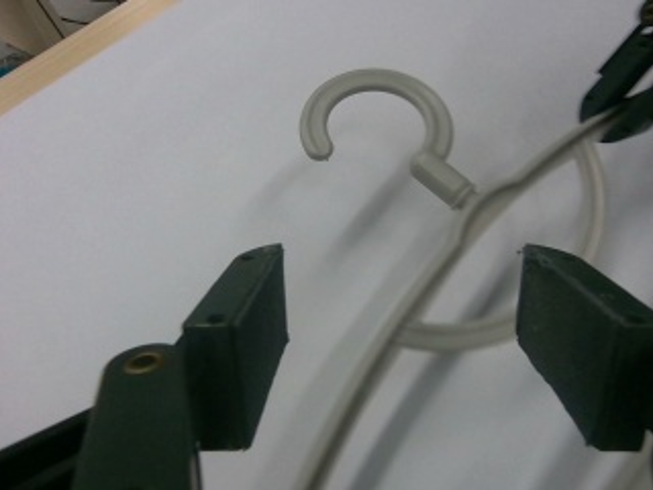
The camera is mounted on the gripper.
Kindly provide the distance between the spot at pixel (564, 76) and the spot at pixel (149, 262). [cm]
28.1
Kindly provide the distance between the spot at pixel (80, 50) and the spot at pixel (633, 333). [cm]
48.8
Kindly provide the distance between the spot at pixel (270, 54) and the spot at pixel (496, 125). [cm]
18.2
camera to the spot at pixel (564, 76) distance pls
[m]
0.279
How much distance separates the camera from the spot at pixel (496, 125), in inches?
10.4
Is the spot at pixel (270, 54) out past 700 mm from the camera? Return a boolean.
false
